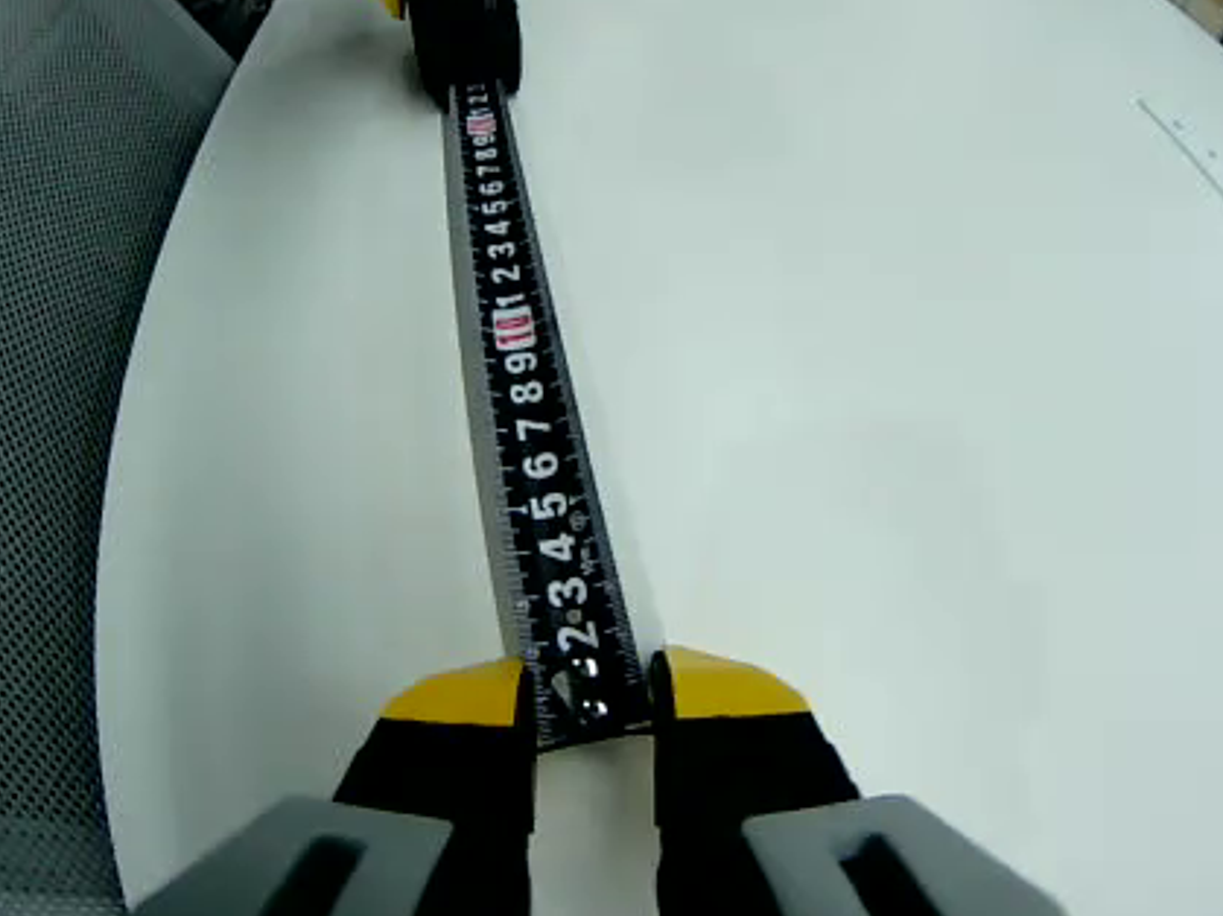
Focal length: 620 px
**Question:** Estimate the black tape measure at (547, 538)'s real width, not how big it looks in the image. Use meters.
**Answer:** 0.026 meters

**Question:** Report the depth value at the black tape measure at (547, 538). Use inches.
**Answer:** 5.0 inches

